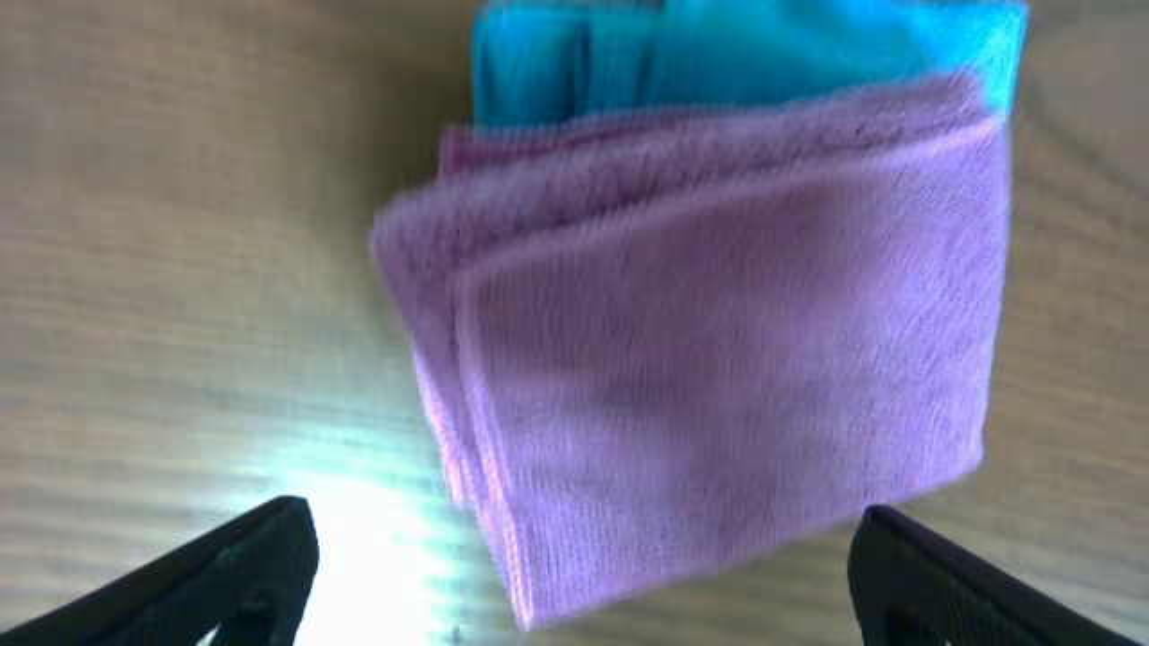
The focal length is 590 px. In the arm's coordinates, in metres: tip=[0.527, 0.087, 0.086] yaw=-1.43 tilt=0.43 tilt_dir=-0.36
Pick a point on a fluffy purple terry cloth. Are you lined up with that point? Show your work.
Fluffy purple terry cloth: pixel (695, 293)
Where the gripper would land: (536, 453)
Gap right in the picture ≈ 0.036 m
Gap up in the picture ≈ 0.038 m
Picture right, in the arm's axes = (cos(yaw), sin(yaw)) = (cos(-1.43), sin(-1.43)) = (0.140, -0.990)
Picture up, in the arm's axes = (-sin(yaw), cos(yaw)) = (0.990, 0.140)
Move = gap right · picture right + gap up · picture up = 0.036 · (0.140, -0.990) + 0.038 · (0.990, 0.140) = (0.043, -0.030) m
New position = tip + move = (0.527, 0.087) + (0.043, -0.030) = (0.570, 0.057) m
Distance to move = √(0.043² + (-0.030)²) = 0.052 m
Lined up (within 0.02 m)? 0.052 ≥ 0.02, so no
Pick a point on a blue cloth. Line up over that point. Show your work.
Blue cloth: pixel (571, 61)
Where the gripper would land: (536, 453)
Gap right in the picture ≈ 0.012 m
Gap up in the picture ≈ 0.096 m
Picture right, in the arm's axes = (cos(yaw), sin(yaw)) = (cos(-1.43), sin(-1.43)) = (0.140, -0.990)
Picture up, in the arm's axes = (-sin(yaw), cos(yaw)) = (0.990, 0.140)
Move = gap right · picture right + gap up · picture up = 0.012 · (0.140, -0.990) + 0.096 · (0.990, 0.140) = (0.097, 0.002) m
New position = tip + move = (0.527, 0.087) + (0.097, 0.002) = (0.624, 0.089) m
Distance to move = √(0.097² + 0.002²) = 0.097 m
Lined up before the move (within 0.02 m)? 0.097 ≥ 0.02, so no
